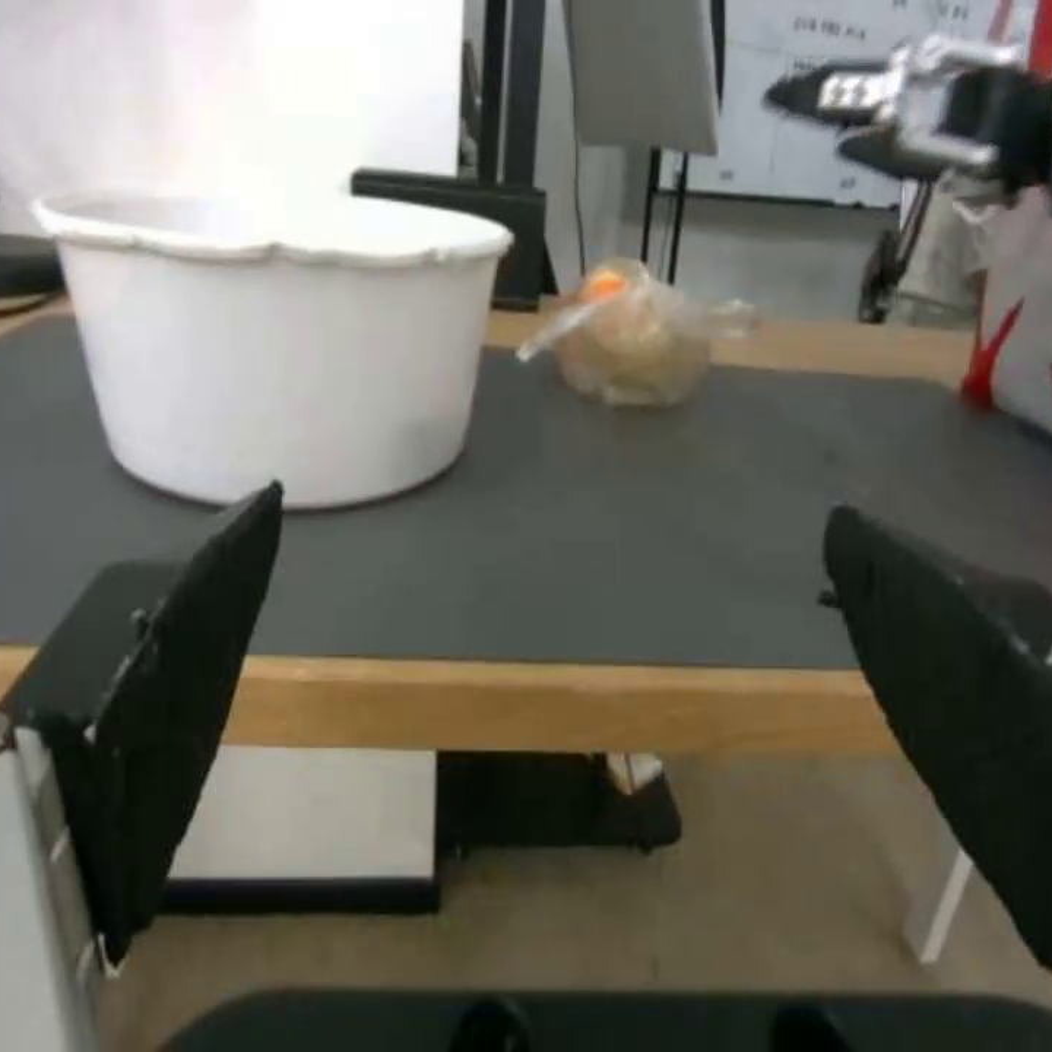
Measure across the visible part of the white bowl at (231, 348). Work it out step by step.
Actual size ≈ 17.6 cm
Opposite edges: (85, 347), (478, 352)
Size in the image = √((478 − 85)² + (352 − 347)²) = 393 px
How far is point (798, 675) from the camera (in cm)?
25.5
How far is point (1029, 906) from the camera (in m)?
0.08
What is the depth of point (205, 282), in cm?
27.0
